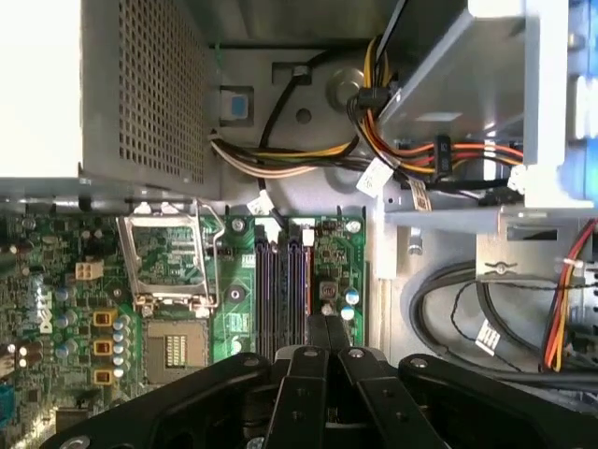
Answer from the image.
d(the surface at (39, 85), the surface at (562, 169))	12.4 cm
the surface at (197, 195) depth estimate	18.8 cm
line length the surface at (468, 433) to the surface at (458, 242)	16.2 cm
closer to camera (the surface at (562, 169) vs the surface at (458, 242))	the surface at (562, 169)
